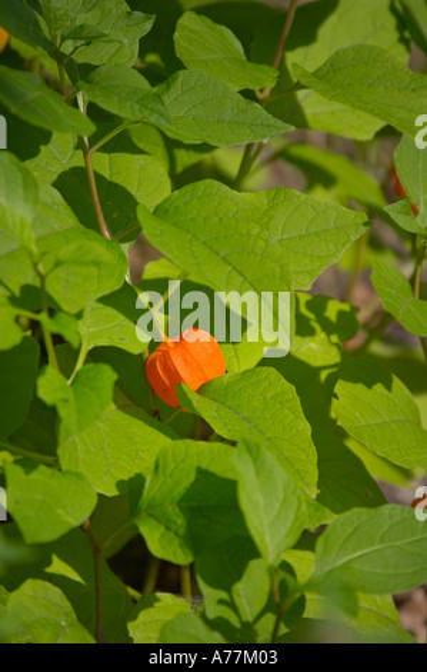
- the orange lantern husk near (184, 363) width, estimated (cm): 4
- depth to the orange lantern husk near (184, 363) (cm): 61
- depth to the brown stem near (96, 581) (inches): 23
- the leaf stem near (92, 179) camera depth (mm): 606
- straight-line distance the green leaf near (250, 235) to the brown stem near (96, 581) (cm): 20
